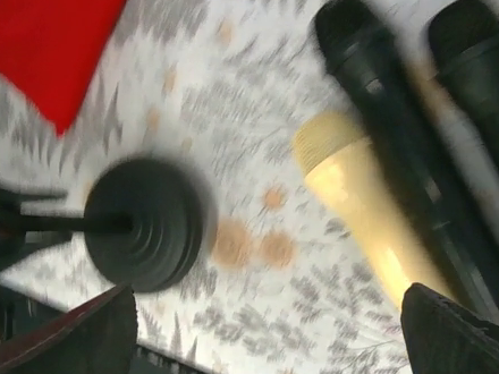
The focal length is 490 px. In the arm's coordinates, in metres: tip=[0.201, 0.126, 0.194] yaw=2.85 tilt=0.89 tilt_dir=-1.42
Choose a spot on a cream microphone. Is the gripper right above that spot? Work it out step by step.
Cream microphone: at (335, 156)
Spot straight below the gripper: (399, 237)
Offset right in the image ≈ -0.035 m
Offset up in the image ≈ 0.047 m
Image right, in the arm's axes = (cos(yaw), sin(yaw)) = (cos(2.85), sin(2.85)) = (-0.958, 0.287)
Image up, in the arm's axes = (-sin(yaw), cos(yaw)) = (-0.287, -0.958)
Move = offset right * image right + offset up * image up = -0.035 * (-0.958, 0.287) + 0.047 * (-0.287, -0.958) = (0.020, -0.055) m
New position = tip + move = (0.201, 0.126) + (0.020, -0.055) = (0.221, 0.071) m
Length of the move = sqrt(0.020^2 + (-0.055)^2) = 0.059 m
Lined up (within 0.02 m)? 0.059 >= 0.02, so no
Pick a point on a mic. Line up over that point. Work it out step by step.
Mic: at (355, 37)
Spot straight below the gripper: (399, 237)
Offset right in the image ≈ -0.023 m
Offset up in the image ≈ 0.114 m
Image right, in the arm's axes = (cos(yaw), sin(yaw)) = (cos(2.85), sin(2.85)) = (-0.958, 0.287)
Image up, in the arm's axes = (-sin(yaw), cos(yaw)) = (-0.287, -0.958)
Move = offset right * image right + offset up * image up = -0.023 * (-0.958, 0.287) + 0.114 * (-0.287, -0.958) = (-0.011, -0.116) m
New position = tip + move = (0.201, 0.126) + (-0.011, -0.116) = (0.190, 0.010) m
Length of the move = sqrt((-0.011)^2 + (-0.116)^2) = 0.117 m
Already lined up (within 0.02 m)? 0.117 >= 0.02, so no
